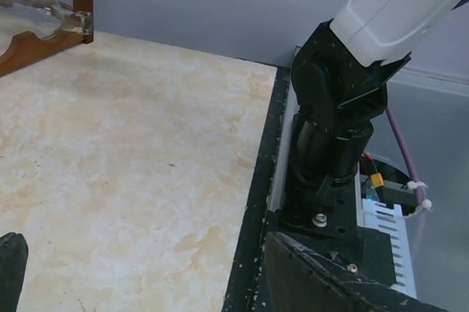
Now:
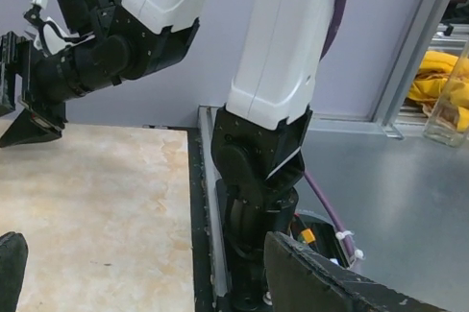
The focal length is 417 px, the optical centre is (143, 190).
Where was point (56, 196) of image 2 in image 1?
[137, 102]
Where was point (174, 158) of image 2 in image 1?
[257, 89]
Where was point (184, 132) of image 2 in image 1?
[273, 68]
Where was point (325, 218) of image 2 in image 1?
[400, 167]
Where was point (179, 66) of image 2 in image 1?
[283, 1]
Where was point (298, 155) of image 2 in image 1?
[381, 89]
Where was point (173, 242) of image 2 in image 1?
[238, 159]
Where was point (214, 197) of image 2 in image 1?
[289, 129]
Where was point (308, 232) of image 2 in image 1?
[377, 176]
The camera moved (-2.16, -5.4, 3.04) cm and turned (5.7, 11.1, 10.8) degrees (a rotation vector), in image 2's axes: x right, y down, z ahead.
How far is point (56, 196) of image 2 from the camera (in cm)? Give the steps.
Match in image 1: (137, 102)
Lens distortion: small
Corrected for the turn = (137, 102) rotated by (-5.7, -11.1, -10.8) degrees = (43, 153)
Shift in y = 153 - 196 = -43 px
Pixels from centre = 153 - 190 = -37 px
Depth = (focal length * move down - pixels from centre * move ahead) / shift = (417 * (-5.4) - (-37) * 3.04) / (-43) = (-2251.8 - (-112.48)) / (-43) = -2139.32 / (-43) = 49.8 cm
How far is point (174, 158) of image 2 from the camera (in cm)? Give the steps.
Match in image 1: (257, 89)
Lens distortion: small
Corrected for the turn = (257, 89) rotated by (-5.7, -11.1, -10.8) degrees = (157, 123)
Shift in y = 123 - 158 = -35 px
Pixels from centre = 123 - 190 = -67 px
Depth = (focal length * move down - pixels from centre * move ahead) / shift = (417 * (-5.4) - (-67) * 3.04) / (-35) = (-2251.8 - (-203.68)) / (-35) = -2048.12 / (-35) = 58.5 cm
